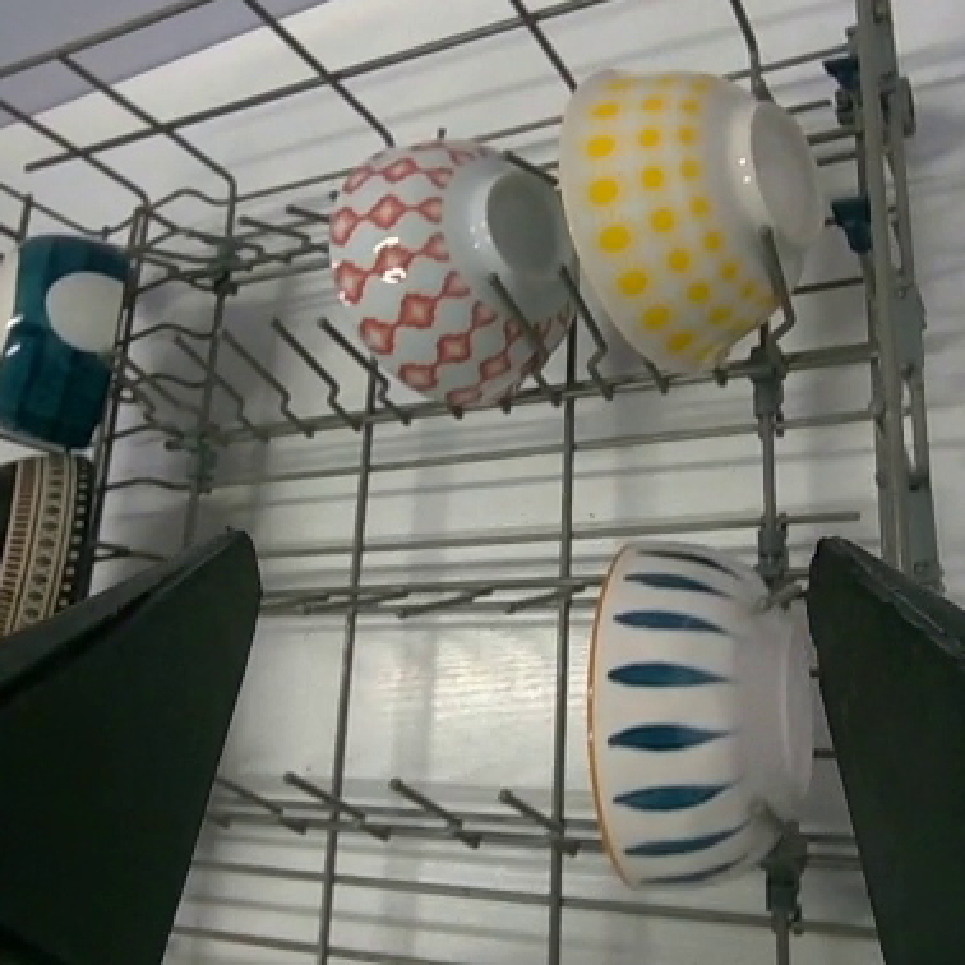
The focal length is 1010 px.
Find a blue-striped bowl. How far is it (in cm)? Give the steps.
Position in the image: (695, 710)
Edges: (703, 547), (703, 882)
Size in the image = 882 - 547 = 335 px
Real size ≈ 10.0 cm
Depth = focal length × real size / size in the image = 1010 × 10.0 / 335 = 30.1 cm
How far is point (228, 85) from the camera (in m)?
0.67
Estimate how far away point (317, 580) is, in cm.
51.5
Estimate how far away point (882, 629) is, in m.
0.11
